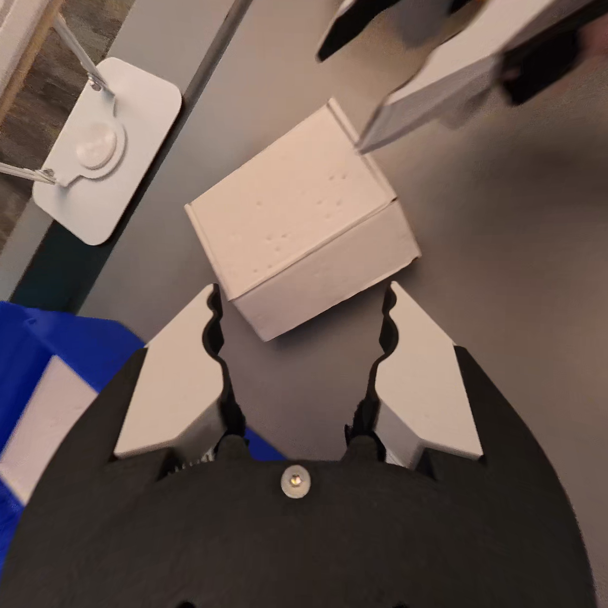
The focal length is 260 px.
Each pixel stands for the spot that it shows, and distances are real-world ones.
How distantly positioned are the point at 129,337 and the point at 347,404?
25.1 centimetres

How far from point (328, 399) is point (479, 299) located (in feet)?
0.527

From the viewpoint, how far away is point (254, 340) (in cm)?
26.6

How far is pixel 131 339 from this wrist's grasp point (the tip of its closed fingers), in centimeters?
24.2

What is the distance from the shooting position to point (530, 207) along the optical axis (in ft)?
0.702

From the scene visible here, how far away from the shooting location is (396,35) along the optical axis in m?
0.252

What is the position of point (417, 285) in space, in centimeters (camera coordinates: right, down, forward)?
(10.3, -1.7, 23.2)

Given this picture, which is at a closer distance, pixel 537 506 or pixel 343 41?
pixel 537 506

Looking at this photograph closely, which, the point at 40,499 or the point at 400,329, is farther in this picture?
the point at 400,329

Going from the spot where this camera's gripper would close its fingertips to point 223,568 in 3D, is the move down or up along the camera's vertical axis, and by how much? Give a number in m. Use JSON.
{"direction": "down", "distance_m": 0.056}

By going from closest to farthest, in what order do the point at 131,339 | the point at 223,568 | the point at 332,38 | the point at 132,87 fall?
1. the point at 223,568
2. the point at 332,38
3. the point at 131,339
4. the point at 132,87

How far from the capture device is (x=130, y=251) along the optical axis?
0.315 meters

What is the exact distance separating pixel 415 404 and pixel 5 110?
0.348m

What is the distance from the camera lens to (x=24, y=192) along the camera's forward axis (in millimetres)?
1463

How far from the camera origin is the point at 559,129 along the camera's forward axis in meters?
0.212

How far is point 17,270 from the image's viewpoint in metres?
0.362

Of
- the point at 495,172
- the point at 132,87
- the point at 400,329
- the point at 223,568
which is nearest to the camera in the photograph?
the point at 223,568

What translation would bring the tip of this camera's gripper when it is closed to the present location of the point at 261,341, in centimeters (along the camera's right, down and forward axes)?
(-4.4, 5.4, 11.2)

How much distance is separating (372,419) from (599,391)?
0.786ft

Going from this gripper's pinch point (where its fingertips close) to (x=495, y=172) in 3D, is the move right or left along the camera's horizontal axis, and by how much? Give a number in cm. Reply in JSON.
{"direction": "right", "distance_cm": 16.7}

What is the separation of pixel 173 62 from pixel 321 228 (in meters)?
0.326

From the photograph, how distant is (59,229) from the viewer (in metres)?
0.349

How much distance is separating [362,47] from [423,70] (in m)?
0.211

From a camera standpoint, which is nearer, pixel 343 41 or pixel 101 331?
pixel 343 41

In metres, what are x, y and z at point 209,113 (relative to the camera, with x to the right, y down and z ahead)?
(-0.112, -0.225, 0.302)

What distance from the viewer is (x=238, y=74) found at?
29.5cm

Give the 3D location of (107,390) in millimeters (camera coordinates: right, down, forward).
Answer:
(-57, 25, 74)
